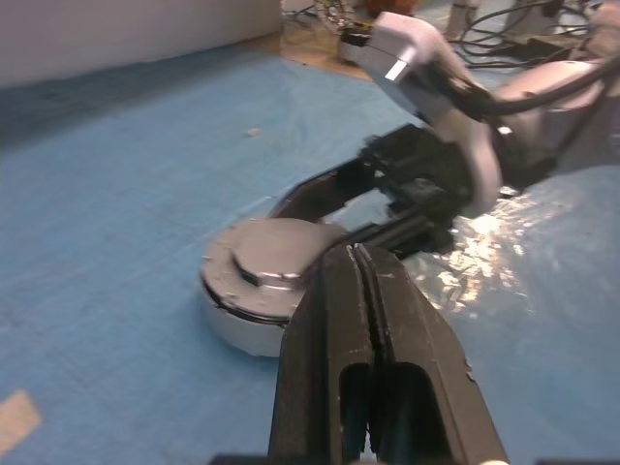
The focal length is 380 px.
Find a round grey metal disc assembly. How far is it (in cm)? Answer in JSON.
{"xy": [259, 261], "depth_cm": 19.8}
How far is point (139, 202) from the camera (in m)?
0.31
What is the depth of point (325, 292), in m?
0.07
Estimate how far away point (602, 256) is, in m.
0.27
